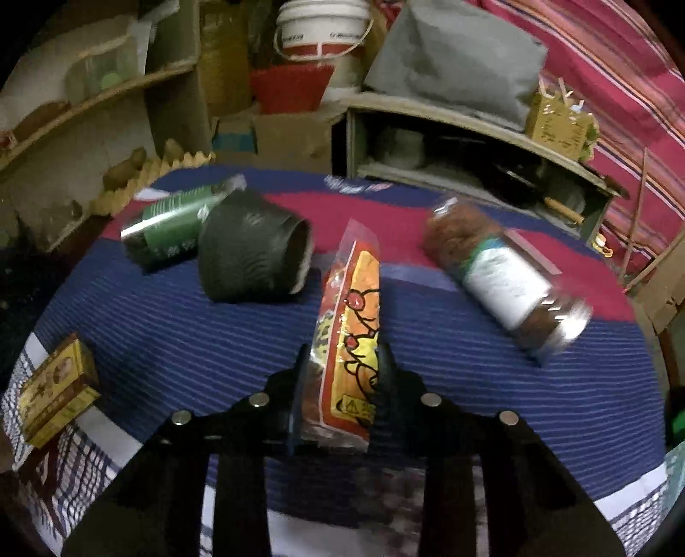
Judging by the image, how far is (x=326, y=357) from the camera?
0.357 feet

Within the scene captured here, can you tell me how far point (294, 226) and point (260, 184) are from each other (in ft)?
0.56

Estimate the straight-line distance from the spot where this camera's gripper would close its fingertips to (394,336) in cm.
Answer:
5.3

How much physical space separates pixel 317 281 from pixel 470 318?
120 mm

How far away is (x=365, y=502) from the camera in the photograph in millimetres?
99

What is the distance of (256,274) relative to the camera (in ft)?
0.54

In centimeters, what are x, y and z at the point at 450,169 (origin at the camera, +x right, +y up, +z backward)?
(32.8, 34.4, -71.5)

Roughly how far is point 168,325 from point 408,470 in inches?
7.52

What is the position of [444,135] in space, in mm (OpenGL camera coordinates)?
(284, 410, -622)

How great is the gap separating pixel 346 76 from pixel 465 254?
2.524ft

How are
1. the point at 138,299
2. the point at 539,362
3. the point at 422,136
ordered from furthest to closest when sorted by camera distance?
1. the point at 422,136
2. the point at 138,299
3. the point at 539,362

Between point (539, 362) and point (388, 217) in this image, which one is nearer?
point (539, 362)

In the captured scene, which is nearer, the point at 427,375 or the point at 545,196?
the point at 427,375

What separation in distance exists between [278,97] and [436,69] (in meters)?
0.41

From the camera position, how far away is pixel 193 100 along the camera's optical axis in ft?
1.52

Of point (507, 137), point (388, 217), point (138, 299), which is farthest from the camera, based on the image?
point (507, 137)

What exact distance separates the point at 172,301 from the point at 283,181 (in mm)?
192

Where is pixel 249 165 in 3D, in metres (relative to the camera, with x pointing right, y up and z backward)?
(-0.234, 0.289, -0.583)

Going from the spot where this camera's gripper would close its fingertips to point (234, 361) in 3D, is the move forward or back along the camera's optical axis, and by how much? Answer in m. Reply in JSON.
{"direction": "forward", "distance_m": 0.026}

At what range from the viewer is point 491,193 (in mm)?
627

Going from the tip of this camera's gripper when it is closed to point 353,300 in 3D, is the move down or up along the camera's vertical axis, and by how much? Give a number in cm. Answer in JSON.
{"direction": "up", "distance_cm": 2.7}

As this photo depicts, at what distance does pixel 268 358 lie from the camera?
0.519ft

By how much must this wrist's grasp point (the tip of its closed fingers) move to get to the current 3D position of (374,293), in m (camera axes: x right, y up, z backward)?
(0.015, 0.030, -0.010)

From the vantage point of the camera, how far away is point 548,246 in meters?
0.23

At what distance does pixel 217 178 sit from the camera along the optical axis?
1.011ft

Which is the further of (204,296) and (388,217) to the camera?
(388,217)

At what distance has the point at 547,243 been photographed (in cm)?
22.8
